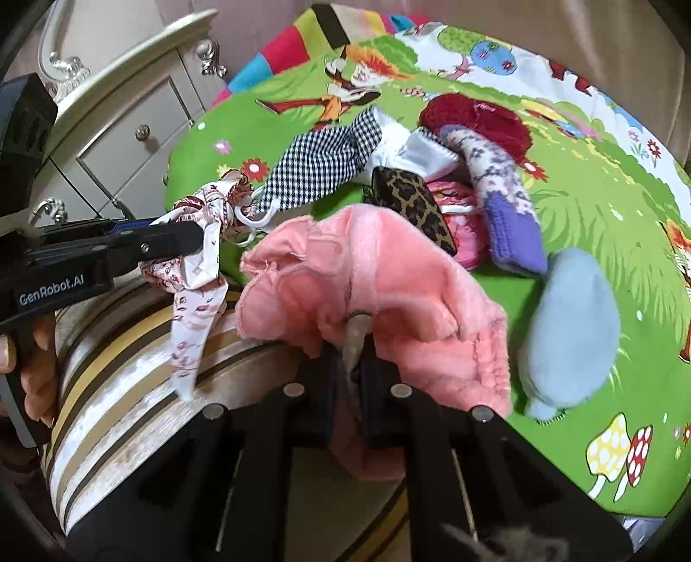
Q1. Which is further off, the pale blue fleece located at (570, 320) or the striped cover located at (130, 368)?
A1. pale blue fleece

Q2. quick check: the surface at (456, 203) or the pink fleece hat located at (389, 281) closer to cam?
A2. pink fleece hat located at (389, 281)

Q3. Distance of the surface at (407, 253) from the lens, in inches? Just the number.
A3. 4.7

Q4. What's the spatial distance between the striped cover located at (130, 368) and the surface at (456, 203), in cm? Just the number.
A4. 22.0

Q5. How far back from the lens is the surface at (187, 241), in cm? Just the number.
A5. 12.6

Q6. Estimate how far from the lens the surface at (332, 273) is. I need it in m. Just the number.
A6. 0.112

